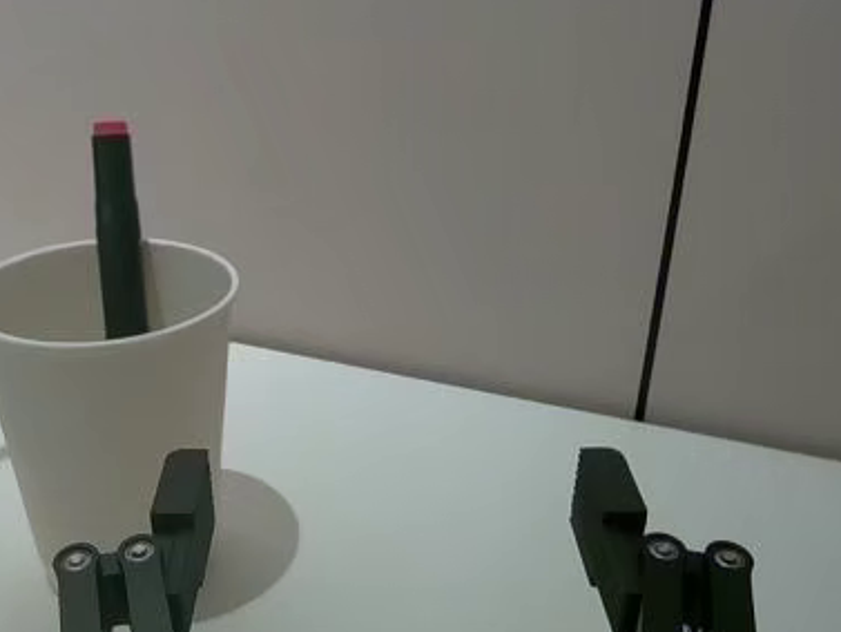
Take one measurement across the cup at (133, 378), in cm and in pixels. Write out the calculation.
True size ≈ 7.4 cm
Endpoints: (1, 422), (225, 349)
Size in pixels = sqrt((225 - 1)^2 + (422 - 349)^2) = 236 px
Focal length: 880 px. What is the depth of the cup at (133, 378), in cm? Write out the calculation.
Distance from the camera = focal length * true size / size in pixels = 880 * 7.4 / 236 = 27.6 cm
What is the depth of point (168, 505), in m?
0.155
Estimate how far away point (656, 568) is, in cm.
14.7
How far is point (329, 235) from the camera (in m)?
0.459
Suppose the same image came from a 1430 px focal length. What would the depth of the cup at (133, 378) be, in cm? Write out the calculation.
Distance from the camera = focal length * true size / size in pixels = 1430 * 7.4 / 236 = 44.8 cm
